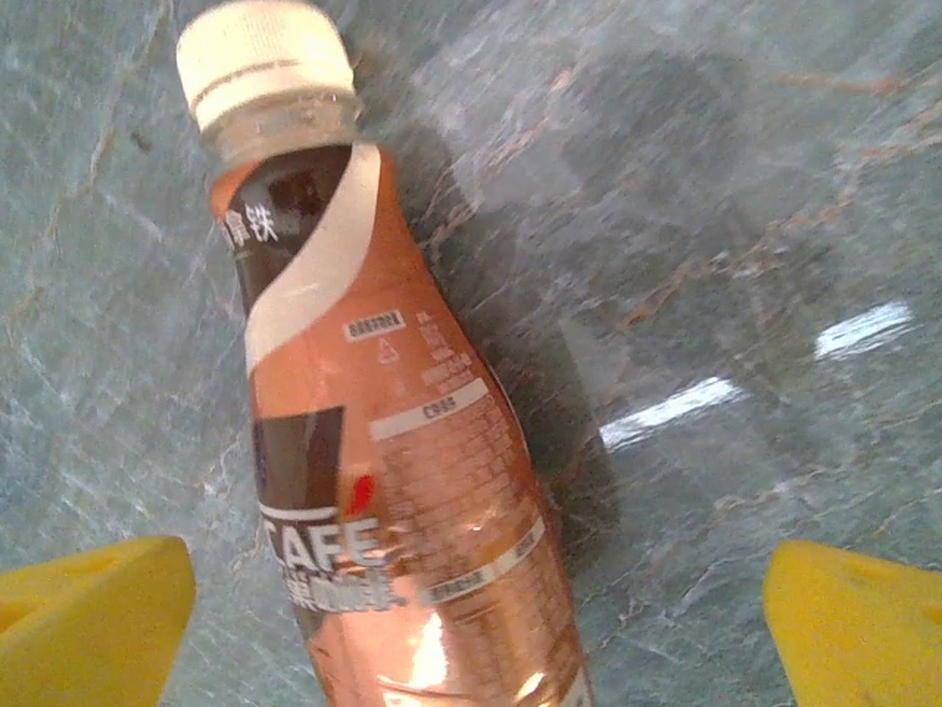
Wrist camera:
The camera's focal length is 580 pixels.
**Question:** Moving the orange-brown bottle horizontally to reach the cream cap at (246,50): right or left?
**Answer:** left

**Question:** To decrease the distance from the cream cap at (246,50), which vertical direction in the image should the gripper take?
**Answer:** up

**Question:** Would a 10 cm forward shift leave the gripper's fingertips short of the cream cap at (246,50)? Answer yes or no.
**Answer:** no

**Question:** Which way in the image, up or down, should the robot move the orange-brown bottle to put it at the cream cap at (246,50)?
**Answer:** up

